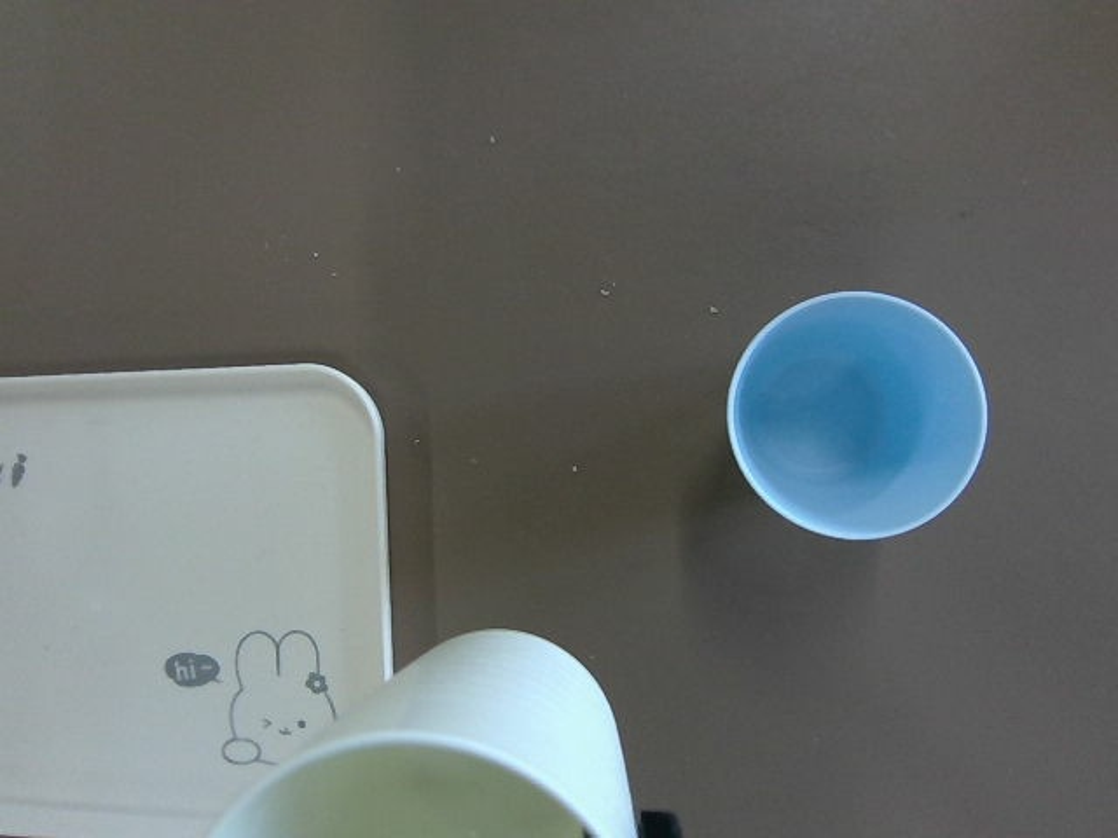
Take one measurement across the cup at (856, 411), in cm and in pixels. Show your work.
True size ≈ 7.7 cm
Opposite edges: (856, 292), (856, 538)
Apparent size = 538 - 292 = 246 px
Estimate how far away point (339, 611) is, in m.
0.367
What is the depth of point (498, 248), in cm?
35.4
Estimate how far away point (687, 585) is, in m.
0.340
